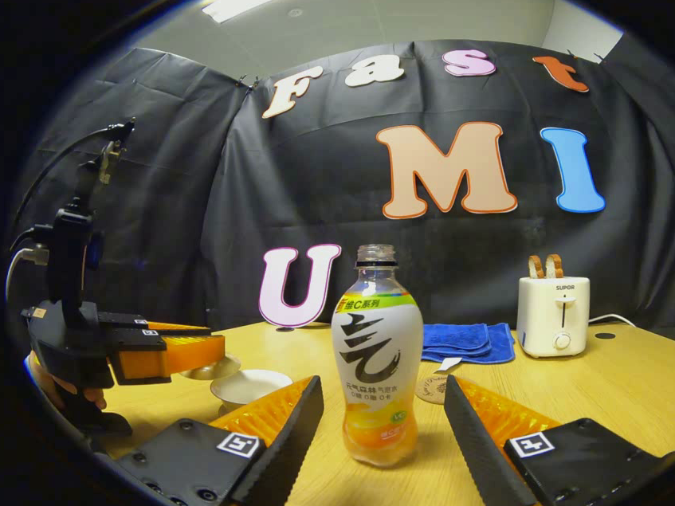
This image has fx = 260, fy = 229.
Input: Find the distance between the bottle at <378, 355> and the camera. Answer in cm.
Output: 14.4
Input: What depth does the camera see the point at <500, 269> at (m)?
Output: 0.624
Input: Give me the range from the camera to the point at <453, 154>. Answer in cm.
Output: 65.2
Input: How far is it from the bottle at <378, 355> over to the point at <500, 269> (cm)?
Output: 65.0
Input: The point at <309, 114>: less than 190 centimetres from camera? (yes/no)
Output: yes
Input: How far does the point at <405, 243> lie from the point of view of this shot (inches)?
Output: 29.4
